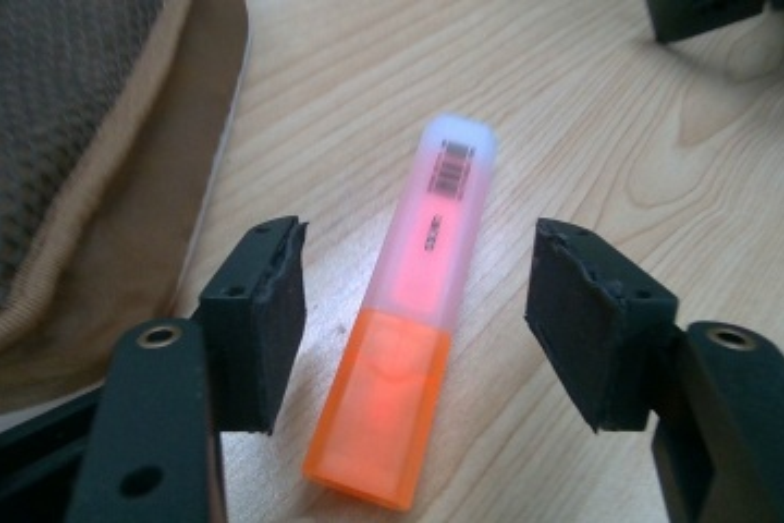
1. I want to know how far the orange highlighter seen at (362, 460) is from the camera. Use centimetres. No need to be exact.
~10 centimetres
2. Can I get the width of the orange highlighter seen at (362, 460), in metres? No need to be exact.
~0.02 metres
